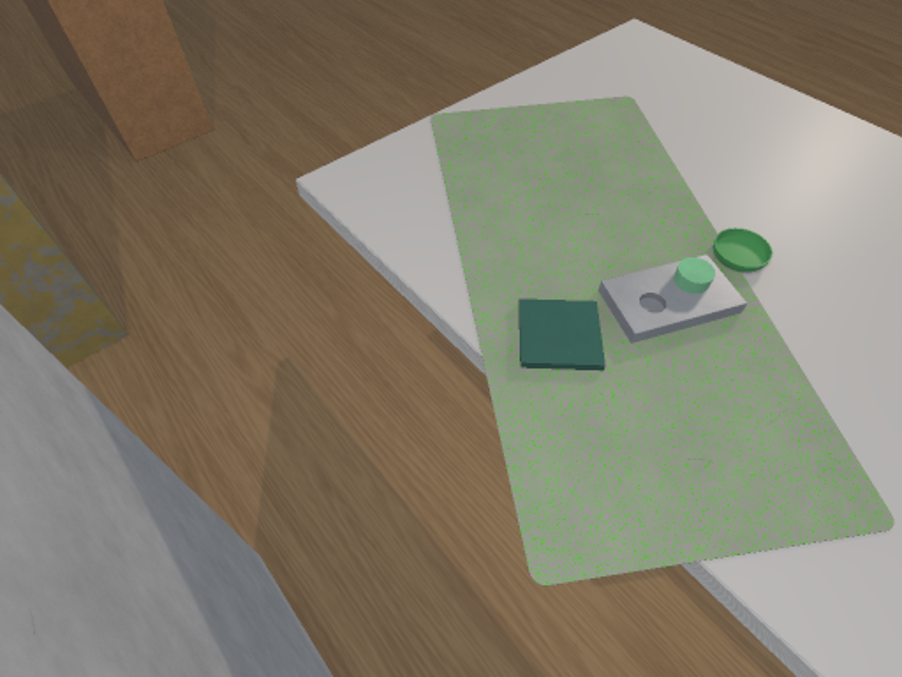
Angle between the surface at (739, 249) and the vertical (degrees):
89
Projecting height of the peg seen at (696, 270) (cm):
1.5
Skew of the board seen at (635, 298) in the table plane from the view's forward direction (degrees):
73
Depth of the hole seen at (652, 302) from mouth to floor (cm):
0.8
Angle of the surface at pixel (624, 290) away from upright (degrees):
90
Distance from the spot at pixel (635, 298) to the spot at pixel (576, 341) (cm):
7.6
